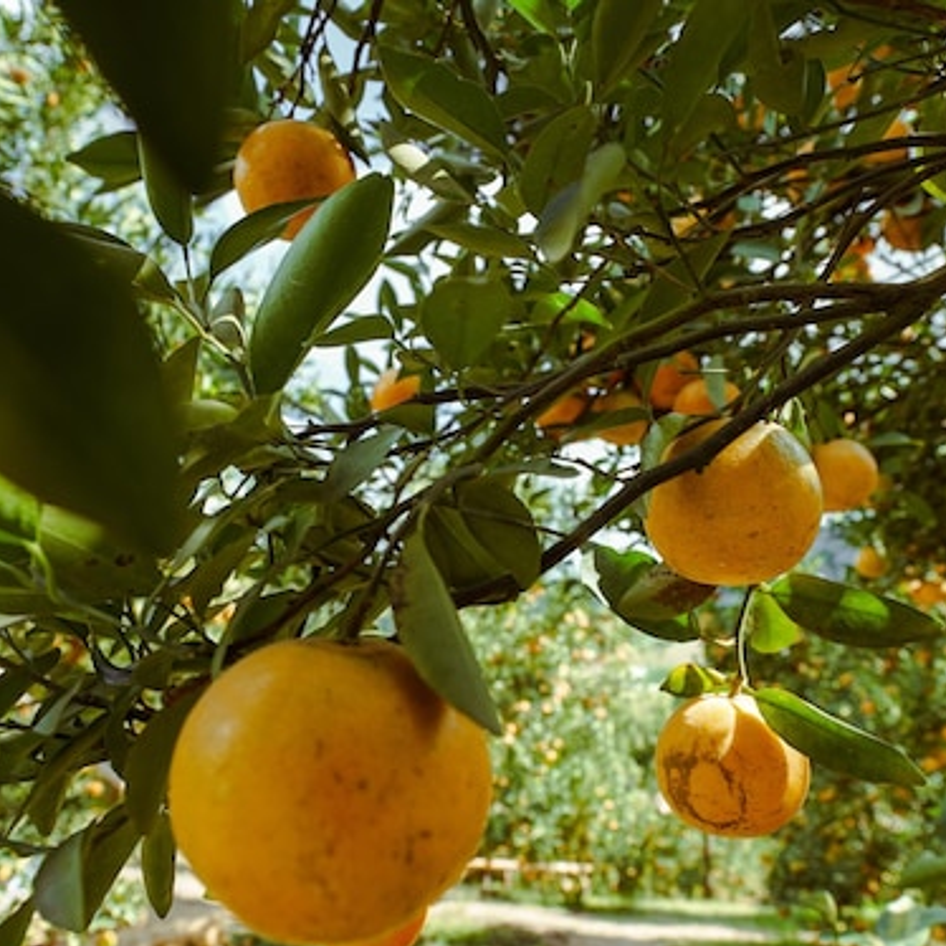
Query: Give your best guess for how wide the orange at (327, 790) is.
[A] 38 millimeters
[B] 69 millimeters
[C] 21 millimeters
Result: [B] 69 millimeters
Query: In this picture, how far from the camera is the orange at (327, 790)?
[A] 243 millimeters
[B] 58 millimeters
[C] 93 millimeters
[D] 150 millimeters
Result: [A] 243 millimeters
